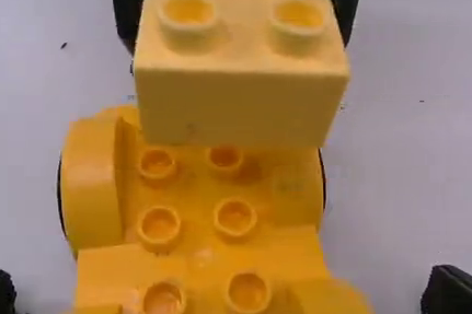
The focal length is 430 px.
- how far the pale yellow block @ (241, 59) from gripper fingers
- Estimated at 55 mm.
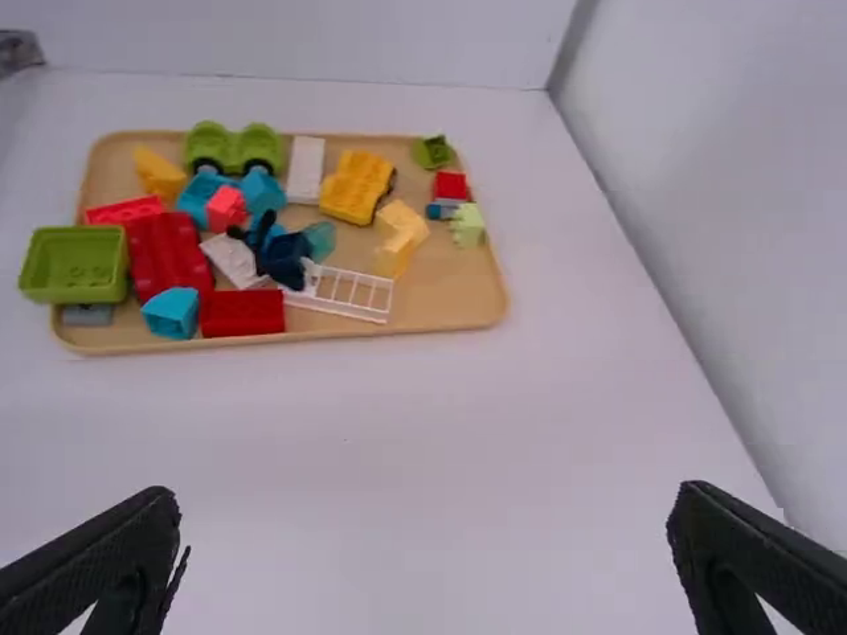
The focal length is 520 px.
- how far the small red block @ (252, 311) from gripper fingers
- Estimated at 347 mm.
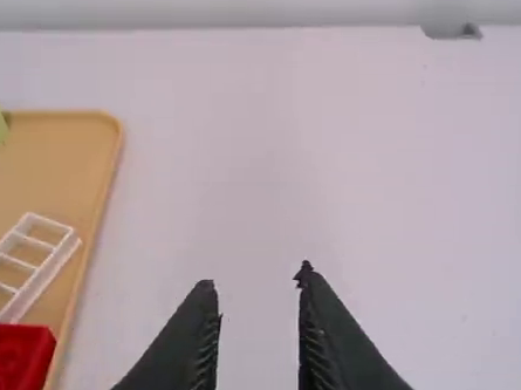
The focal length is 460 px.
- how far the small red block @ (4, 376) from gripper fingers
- Estimated at 185 mm.
